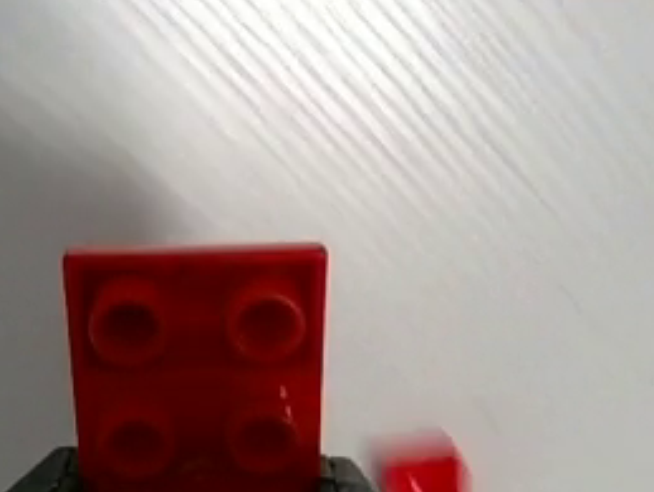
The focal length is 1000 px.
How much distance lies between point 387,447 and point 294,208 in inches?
2.29

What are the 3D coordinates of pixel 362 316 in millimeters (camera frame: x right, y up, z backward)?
(7, -15, -203)

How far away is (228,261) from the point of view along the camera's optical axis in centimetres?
12.0

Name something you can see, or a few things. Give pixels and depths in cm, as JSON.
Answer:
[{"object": "red two-by-four lego", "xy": [198, 445], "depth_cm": 12.4}]

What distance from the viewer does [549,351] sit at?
21.9cm

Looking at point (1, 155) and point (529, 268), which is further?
point (529, 268)

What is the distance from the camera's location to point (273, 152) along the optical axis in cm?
18.8

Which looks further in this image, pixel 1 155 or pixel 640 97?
pixel 640 97

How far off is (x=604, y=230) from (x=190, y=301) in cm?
12.1

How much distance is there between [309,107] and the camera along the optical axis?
0.616 feet

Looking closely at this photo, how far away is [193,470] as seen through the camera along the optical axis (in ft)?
0.410

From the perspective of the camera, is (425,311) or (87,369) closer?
(87,369)

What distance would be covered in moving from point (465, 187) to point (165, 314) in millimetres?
98

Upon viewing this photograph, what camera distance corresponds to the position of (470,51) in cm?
19.5

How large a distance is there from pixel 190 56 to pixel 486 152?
62 millimetres

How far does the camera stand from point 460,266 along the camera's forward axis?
0.677 feet

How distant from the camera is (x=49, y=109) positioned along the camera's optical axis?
17.3 cm

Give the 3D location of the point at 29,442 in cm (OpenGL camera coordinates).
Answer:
(-5.8, -3.8, -18.8)
